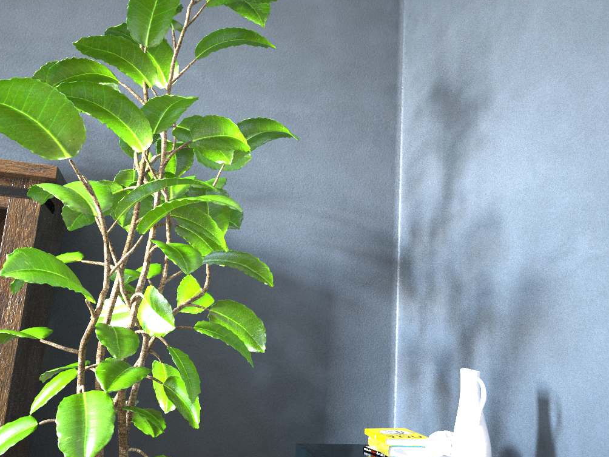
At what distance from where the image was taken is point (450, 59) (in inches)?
83.2

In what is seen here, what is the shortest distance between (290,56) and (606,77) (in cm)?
142

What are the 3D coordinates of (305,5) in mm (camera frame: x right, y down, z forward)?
(4, -1028, 2491)

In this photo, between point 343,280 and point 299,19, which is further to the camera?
point 299,19

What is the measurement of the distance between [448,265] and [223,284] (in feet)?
2.86

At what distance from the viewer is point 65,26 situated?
218 centimetres

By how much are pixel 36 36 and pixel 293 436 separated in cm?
187

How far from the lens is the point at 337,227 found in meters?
2.31

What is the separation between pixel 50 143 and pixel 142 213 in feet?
1.64

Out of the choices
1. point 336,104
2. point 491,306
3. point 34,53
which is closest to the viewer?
point 491,306

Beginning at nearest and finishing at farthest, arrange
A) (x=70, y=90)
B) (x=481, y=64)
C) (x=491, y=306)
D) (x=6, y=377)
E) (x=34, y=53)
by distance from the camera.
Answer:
1. (x=70, y=90)
2. (x=6, y=377)
3. (x=491, y=306)
4. (x=481, y=64)
5. (x=34, y=53)

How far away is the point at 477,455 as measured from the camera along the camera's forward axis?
121cm

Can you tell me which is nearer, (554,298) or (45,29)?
(554,298)

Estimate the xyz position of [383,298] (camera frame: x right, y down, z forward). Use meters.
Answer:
(0.34, 0.30, 2.30)

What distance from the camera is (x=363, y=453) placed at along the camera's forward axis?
1586mm

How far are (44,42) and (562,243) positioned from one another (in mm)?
2011

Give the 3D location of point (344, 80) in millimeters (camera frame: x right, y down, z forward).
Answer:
(182, -676, 2467)

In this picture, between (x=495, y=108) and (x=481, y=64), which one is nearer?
(x=495, y=108)

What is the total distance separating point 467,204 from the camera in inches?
73.3

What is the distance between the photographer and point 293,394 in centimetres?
212

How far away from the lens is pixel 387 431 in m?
1.61

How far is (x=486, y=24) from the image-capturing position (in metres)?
1.89

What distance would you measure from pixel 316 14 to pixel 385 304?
4.46ft
